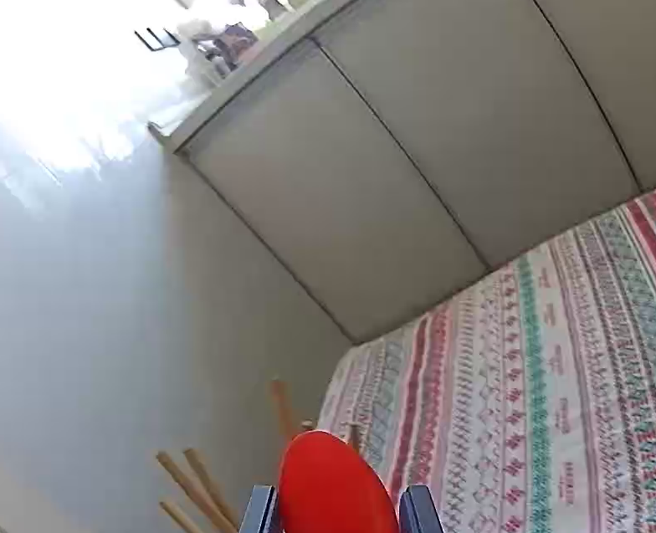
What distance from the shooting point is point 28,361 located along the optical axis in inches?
24.02

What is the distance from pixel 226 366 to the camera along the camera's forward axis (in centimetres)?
91.6

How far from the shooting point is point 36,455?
546 millimetres

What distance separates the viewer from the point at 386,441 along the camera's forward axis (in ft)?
1.71

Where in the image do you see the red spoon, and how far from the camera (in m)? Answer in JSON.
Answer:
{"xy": [343, 525], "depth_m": 0.101}

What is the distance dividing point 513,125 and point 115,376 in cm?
85.8

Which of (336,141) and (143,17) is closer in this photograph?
(336,141)

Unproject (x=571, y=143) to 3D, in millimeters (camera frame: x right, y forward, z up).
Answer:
(488, 950, 271)

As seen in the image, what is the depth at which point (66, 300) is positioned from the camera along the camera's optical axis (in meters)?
0.71

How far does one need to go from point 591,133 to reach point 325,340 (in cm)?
76.6

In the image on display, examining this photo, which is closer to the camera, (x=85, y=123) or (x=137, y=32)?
(x=85, y=123)

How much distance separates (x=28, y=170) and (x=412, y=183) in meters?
0.75

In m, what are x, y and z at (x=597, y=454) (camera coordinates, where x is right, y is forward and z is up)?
(0.208, 0.334, -0.136)

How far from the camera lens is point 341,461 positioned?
112 mm

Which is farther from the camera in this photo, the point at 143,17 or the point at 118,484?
the point at 143,17

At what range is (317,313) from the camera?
124.9 cm

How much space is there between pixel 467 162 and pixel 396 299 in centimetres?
37.9

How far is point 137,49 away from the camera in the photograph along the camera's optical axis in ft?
4.02
